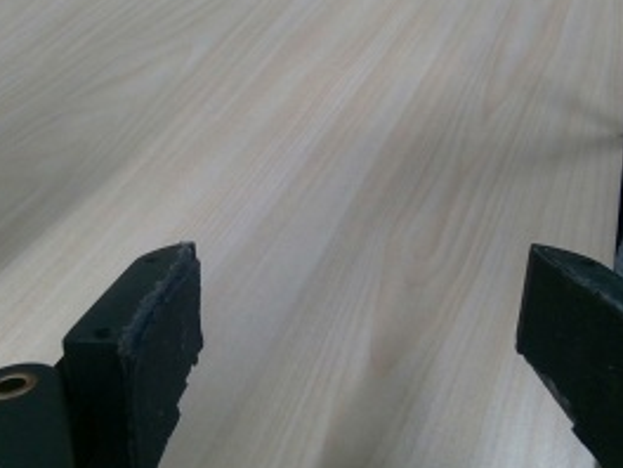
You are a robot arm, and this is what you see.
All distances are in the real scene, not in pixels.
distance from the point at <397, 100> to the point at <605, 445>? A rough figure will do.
Just about 22 centimeters.
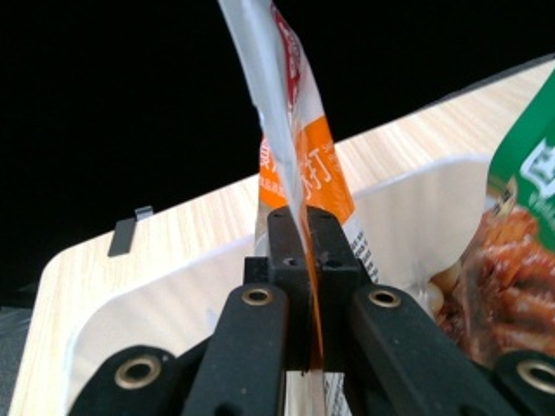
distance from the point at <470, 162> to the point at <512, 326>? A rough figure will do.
Just about 8 centimeters.
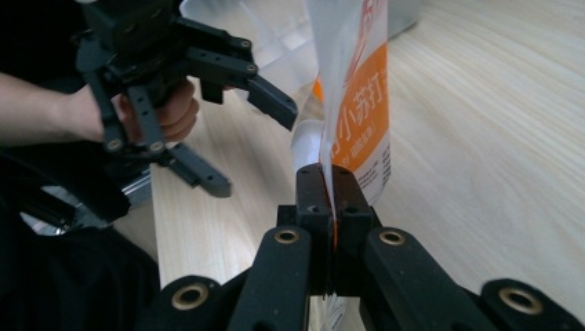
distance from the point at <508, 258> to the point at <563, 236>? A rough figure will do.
Just about 3 centimeters.
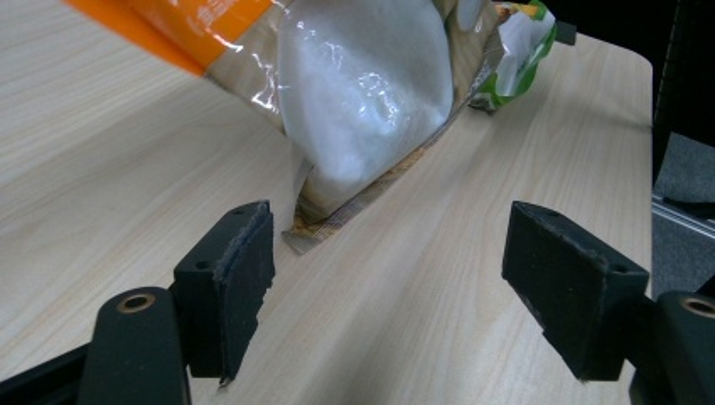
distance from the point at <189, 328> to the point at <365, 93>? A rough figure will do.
Just about 8 centimeters.
